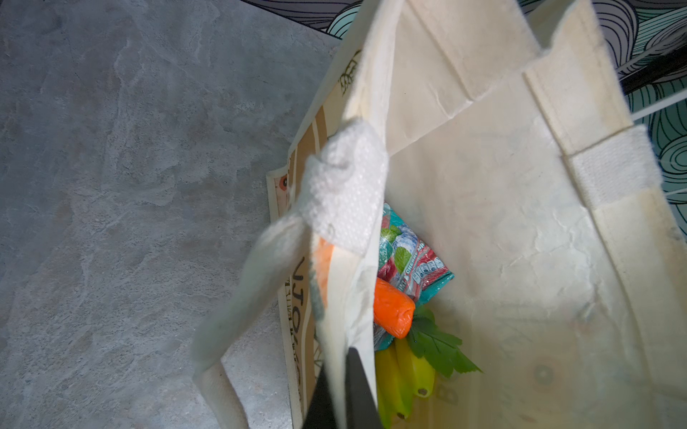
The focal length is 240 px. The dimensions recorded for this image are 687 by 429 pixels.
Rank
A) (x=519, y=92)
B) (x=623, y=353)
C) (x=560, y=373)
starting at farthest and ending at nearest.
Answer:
(x=560, y=373), (x=623, y=353), (x=519, y=92)

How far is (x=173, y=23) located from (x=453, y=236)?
474mm

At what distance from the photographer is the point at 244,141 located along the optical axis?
35.1 centimetres

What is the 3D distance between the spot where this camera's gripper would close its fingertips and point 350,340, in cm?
1.9

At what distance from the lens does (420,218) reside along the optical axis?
27.5 cm

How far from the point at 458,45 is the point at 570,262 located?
207 millimetres

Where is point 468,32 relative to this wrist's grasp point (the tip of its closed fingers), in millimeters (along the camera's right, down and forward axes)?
(59, -129, 13)

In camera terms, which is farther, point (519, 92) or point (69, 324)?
point (69, 324)

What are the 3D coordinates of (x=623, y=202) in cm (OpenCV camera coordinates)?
(19.6, -1.2, 16.6)

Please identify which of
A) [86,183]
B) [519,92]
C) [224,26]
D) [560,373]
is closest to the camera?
[519,92]

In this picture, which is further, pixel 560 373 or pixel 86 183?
pixel 86 183

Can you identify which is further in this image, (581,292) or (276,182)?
(276,182)

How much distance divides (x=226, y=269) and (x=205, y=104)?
22.0 centimetres

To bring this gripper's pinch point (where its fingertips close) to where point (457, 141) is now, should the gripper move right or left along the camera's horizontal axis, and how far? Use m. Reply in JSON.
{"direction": "right", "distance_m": 0.103}

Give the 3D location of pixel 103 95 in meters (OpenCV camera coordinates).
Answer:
(-0.289, -0.143, 0.296)

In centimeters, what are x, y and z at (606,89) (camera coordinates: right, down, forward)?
(14.9, -6.8, 13.4)

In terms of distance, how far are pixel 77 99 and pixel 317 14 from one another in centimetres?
39.3

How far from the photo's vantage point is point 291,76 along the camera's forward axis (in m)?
0.409

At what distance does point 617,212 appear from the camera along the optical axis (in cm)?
17.1

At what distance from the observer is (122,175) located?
28.4cm

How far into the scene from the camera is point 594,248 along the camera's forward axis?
0.632ft

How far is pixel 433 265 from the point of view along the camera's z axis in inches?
10.87

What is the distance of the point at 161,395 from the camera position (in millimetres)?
251

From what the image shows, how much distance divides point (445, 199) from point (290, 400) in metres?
0.286

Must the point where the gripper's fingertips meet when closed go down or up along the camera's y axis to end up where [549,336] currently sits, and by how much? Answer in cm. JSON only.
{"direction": "down", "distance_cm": 5.4}

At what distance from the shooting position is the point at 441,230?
26.7 centimetres

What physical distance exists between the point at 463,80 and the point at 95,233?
0.366 meters
